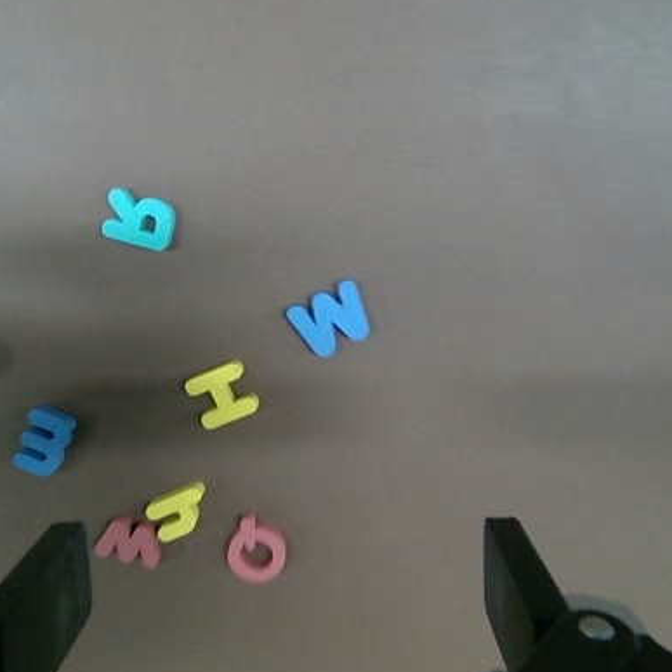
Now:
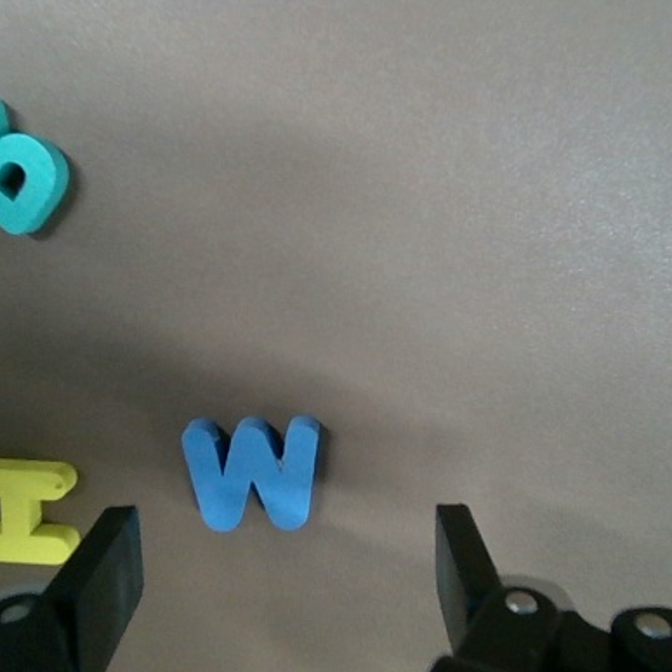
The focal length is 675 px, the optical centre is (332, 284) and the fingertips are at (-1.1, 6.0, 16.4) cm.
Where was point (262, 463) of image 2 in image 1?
[333, 311]
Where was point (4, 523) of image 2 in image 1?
[217, 402]
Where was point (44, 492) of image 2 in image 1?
[228, 376]
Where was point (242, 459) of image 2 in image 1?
[322, 313]
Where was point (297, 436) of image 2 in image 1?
[345, 288]
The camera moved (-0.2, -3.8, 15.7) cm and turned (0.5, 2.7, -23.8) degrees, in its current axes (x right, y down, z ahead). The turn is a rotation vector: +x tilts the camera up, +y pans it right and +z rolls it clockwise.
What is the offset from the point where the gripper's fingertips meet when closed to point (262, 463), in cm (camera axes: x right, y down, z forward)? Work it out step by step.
In image 1: (333, 311)
Lens distortion: small
With the camera's turn undone = (333, 311) rotated by (-0.5, -2.7, 23.8) degrees = (290, 308)
Parallax in y = 308 - 463 = -155 px
Pixels from centre = 308 - 284 = 24 px
Depth = (focal length · move down - pixels from centre · move ahead) / parallax = (675 · (-3.8) - 24 · 15.7) / (-155) = (-2565 - 376.8) / (-155) = -2941.8 / (-155) = 19.0 cm
Right of the camera = (x - centre x) · depth / focal length = (262 - 332) · 19.0 / 675 = -2.0 cm
Down from the camera = (y - centre y) · depth / focal length = (463 - 284) · 19.0 / 675 = 5.0 cm
Offset = (right, down, depth) - fingertips = (-2.0, 5.0, 19.0) - (-1.1, 6.0, 16.4) = (-0.9, -1.0, 2.6) cm
Between the fingers? no
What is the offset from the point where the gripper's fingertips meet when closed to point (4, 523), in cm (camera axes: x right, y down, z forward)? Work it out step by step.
In image 1: (217, 402)
Lens distortion: small
With the camera's turn undone = (217, 402) rotated by (-0.5, -2.7, 23.8) degrees = (145, 345)
Parallax in y = 345 - 523 = -178 px
Pixels from centre = 345 - 284 = 61 px
Depth = (focal length · move down - pixels from centre · move ahead) / parallax = (675 · (-3.8) - 61 · 15.7) / (-178) = (-2565 - 957.7) / (-178) = -3522.7 / (-178) = 19.8 cm
Right of the camera = (x - centre x) · depth / focal length = (4 - 332) · 19.8 / 675 = -9.6 cm
Down from the camera = (y - centre y) · depth / focal length = (523 - 284) · 19.8 / 675 = 7.0 cm
Offset = (right, down, depth) - fingertips = (-9.6, 7.0, 19.8) - (-1.1, 6.0, 16.4) = (-8.5, 1.0, 3.4) cm
Between the fingers? no
